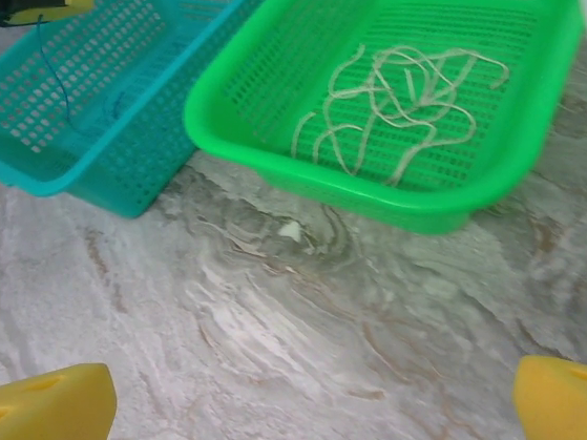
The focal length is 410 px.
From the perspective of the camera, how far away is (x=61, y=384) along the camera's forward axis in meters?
0.080

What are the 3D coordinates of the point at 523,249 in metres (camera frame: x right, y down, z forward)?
(0.168, 0.021, 0.291)

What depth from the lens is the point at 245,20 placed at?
1.328 ft

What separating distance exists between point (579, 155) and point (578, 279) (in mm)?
109

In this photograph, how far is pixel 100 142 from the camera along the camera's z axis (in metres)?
0.328

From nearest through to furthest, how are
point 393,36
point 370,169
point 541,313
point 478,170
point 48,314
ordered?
point 541,313, point 478,170, point 370,169, point 48,314, point 393,36

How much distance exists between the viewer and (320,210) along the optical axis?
36.2 cm

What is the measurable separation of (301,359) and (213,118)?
20.2cm

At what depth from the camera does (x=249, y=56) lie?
0.366m

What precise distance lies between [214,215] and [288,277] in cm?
10.5

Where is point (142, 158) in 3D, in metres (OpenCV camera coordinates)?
(-0.138, -0.057, 0.380)

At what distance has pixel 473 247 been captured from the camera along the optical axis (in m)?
0.303

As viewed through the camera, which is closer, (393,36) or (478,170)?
(478,170)

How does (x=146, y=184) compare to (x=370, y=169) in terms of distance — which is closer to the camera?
(x=370, y=169)

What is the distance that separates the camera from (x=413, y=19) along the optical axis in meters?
0.458

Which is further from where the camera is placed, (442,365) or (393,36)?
(393,36)

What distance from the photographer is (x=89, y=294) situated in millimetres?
387

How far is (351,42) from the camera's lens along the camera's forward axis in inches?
18.25

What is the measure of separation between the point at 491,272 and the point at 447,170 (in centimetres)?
9.5

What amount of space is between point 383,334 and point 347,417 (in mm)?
61

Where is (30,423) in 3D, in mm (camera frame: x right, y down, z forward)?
(-44, 34, 70)

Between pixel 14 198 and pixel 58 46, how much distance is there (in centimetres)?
19.0

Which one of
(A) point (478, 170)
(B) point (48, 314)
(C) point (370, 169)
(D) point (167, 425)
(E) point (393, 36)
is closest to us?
(D) point (167, 425)
